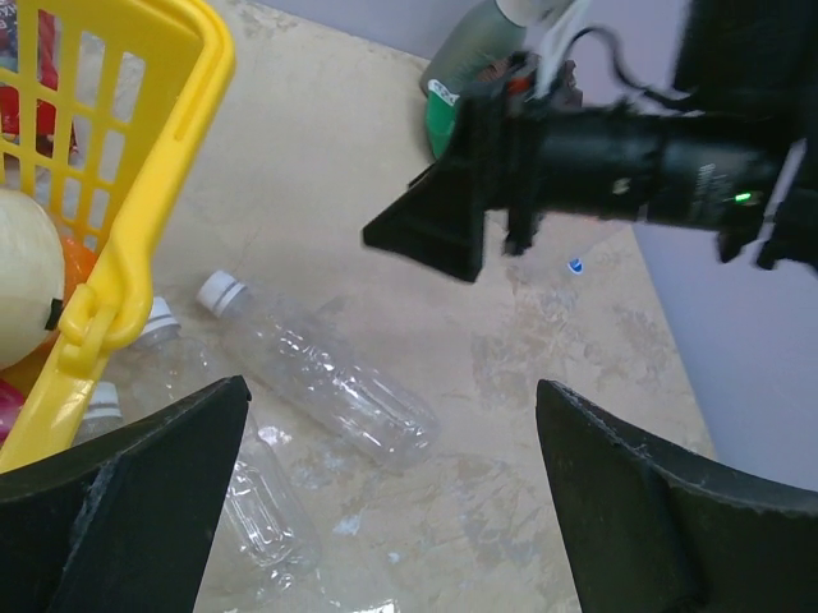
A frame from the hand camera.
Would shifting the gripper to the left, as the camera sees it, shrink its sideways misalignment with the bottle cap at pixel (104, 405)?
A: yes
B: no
A
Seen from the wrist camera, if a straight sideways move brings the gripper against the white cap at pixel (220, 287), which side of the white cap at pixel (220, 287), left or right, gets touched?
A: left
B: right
B
